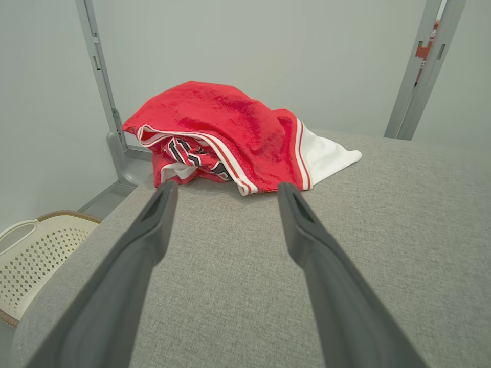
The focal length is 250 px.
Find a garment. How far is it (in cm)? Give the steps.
Location: (223, 139)
Endpoints: (237, 185), (246, 95)
Size in the image = √((246 - 237)² + (185 - 95)²) = 90 px
Physical size ≈ 11.4 cm
Depth = focal length · physical size / size in the image = 250 · 11.4 / 90 = 31.7 cm
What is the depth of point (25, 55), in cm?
51.0
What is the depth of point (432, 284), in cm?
20.0
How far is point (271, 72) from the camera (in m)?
0.733
